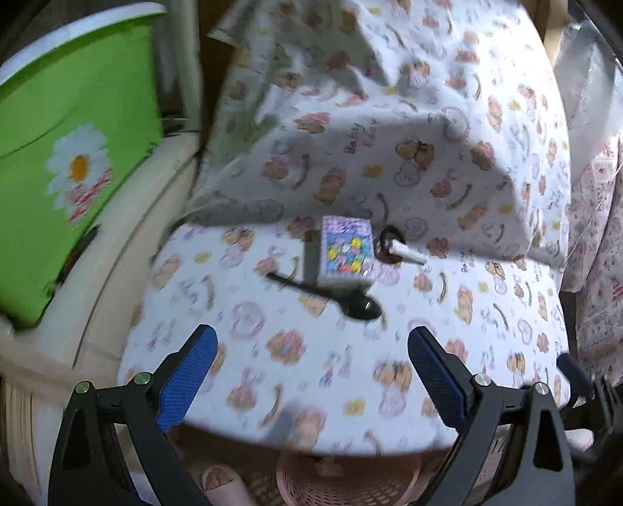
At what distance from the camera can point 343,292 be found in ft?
0.757

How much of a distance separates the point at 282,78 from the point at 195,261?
0.827 feet

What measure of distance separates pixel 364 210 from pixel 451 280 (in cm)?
13.2

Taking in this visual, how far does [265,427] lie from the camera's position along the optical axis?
0.156 m

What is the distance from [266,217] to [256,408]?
19.7 cm

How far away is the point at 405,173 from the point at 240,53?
292mm

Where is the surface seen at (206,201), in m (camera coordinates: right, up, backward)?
(-0.110, 0.054, -0.238)

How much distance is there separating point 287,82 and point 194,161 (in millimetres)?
231

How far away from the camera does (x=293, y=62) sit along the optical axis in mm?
248

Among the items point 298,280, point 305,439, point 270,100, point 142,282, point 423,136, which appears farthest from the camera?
point 142,282

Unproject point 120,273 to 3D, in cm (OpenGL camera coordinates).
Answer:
(-25.5, -2.5, -25.2)

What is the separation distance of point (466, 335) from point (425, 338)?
17.5 centimetres

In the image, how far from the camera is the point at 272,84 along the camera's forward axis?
26.3 cm

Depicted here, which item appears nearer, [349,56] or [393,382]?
[393,382]

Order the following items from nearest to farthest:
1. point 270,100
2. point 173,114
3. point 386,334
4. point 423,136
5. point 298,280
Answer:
point 423,136 → point 386,334 → point 298,280 → point 270,100 → point 173,114

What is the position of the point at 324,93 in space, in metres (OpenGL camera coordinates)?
(0.014, 0.183, -0.237)

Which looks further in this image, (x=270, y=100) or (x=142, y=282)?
(x=142, y=282)

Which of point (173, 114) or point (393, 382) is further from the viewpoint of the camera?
point (173, 114)

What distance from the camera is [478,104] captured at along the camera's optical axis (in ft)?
0.532

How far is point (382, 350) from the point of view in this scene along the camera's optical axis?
7.94 inches

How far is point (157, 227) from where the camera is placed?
323 mm

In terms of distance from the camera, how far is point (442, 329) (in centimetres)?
21.5

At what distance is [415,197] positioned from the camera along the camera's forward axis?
0.231m
